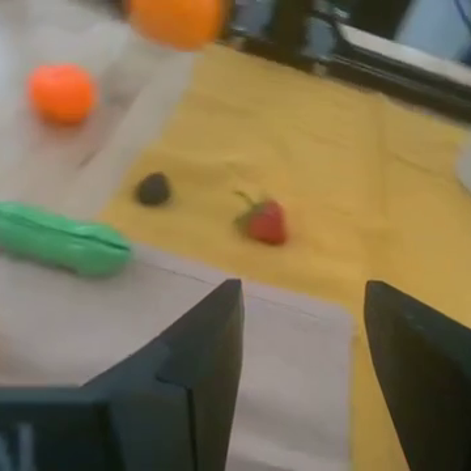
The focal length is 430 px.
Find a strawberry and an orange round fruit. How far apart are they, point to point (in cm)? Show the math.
Strawberry: pixel (261, 223), depth: about 31.4 cm
Orange round fruit: pixel (63, 89), depth: about 33.9 cm
Offset in the image plane: about 19.0 cm
Depth offset = 33.9 - 31.4 = 2.5 cm
Straight-line distance = sqrt(offset in the image plane^2 + depth offset^2) = sqrt(19.0^2 + 2.5^2) = 19.2 cm
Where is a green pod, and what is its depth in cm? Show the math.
Location: (83, 247)
Edge pixels: (43, 262), (55, 214)
Apparent span = sqrt((55 - 43)^2 + (262 - 214)^2) = 49 px
Physical span: about 3.0 cm
Depth = focal length * physical span / apparent span = 430 * 3.0 / 49 = 26.3 cm
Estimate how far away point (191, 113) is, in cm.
41.3
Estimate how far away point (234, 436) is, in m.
0.227
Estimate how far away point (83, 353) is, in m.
0.235
